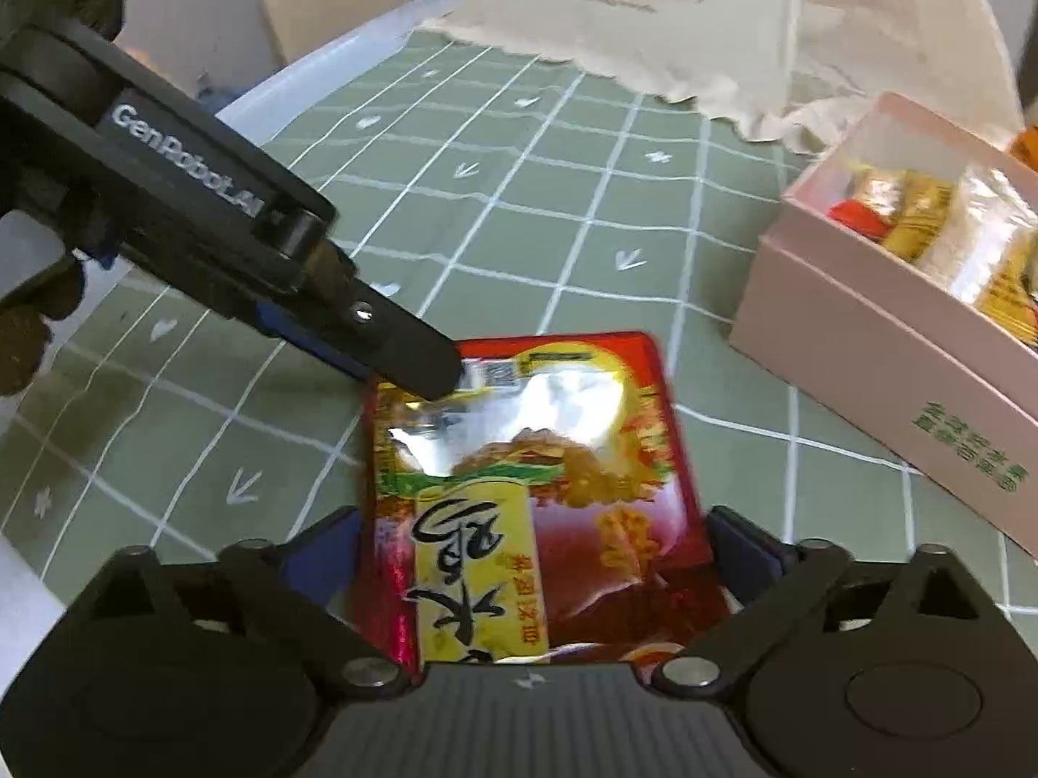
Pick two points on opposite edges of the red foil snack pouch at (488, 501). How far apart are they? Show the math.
Physical size ≈ 8.3 cm
Opposite edges: (372, 502), (696, 500)
Size in pixels = √((696 − 372)² + (502 − 500)²) = 324 px
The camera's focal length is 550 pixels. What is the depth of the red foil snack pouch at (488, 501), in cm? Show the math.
Distance = focal length × physical size ÷ size in pixels = 550 × 8.3 ÷ 324 = 14.1 cm
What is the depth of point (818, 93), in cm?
30.8
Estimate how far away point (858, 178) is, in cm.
24.8
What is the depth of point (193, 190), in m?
0.078
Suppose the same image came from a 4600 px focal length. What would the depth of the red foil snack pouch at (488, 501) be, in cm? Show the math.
Distance = focal length × physical size ÷ size in pixels = 4600 × 8.3 ÷ 324 = 117.8 cm
